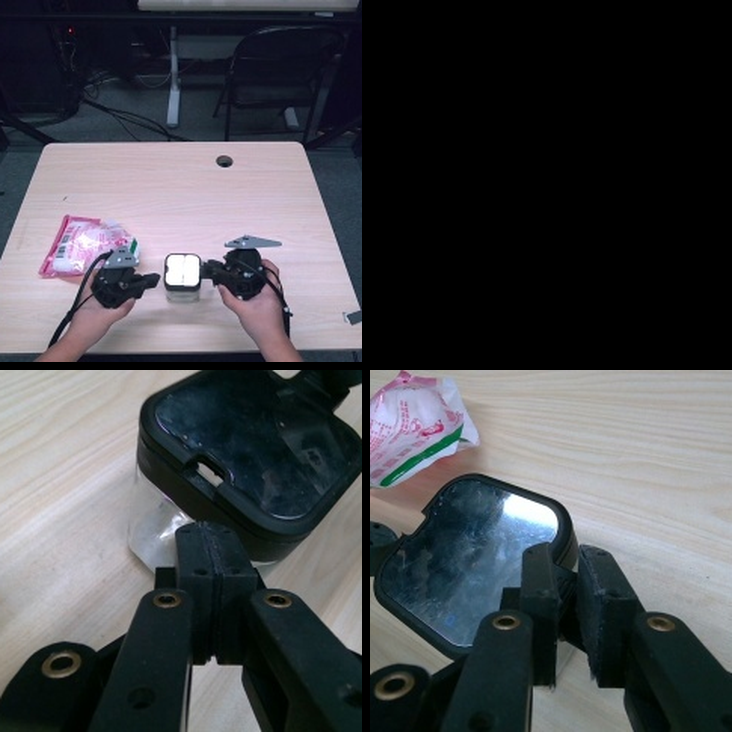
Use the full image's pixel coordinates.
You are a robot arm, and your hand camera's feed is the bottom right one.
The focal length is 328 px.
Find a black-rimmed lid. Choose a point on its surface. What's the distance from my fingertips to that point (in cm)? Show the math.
Where the fingertips would meet: at (560, 575), depth ≈ 11.2 cm
Black-rimmed lid: at (465, 557), depth ≈ 12.1 cm
Ahead = object depth - fingertip depth = 12.1 - 11.2 = 0.9 cm
Right of the fingertips ≈ -3.4 cm
Down from the fingertips ≈ -0.6 cm
Distance = √(ahead² + right² + down²) = √(0.9² + (-3.4)² + (-0.6)²) = 3.6 cm
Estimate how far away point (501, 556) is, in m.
0.11
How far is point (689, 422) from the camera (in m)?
0.24
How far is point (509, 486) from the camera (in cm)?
13.2
